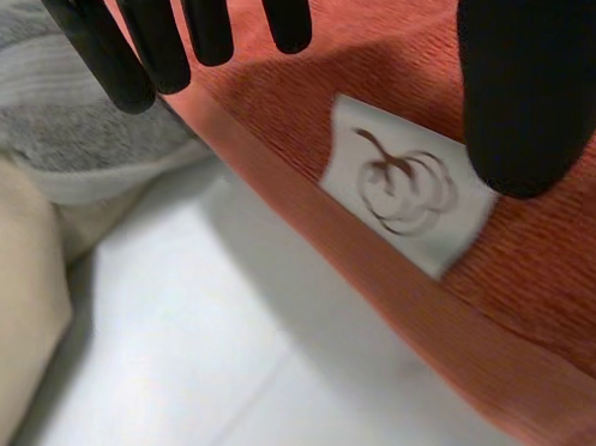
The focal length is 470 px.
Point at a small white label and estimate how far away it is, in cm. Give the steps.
Location: (399, 175)
Edge pixels: (363, 220), (434, 133)
Size in pixels = √((434 − 363)² + (220 − 133)²) = 112 px
Actual size ≈ 3.2 cm
Depth = focal length × actual size ÷ size in pixels = 470 × 3.2 ÷ 112 = 13.4 cm
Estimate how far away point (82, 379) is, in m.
0.186
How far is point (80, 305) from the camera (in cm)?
21.4
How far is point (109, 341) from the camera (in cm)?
19.1
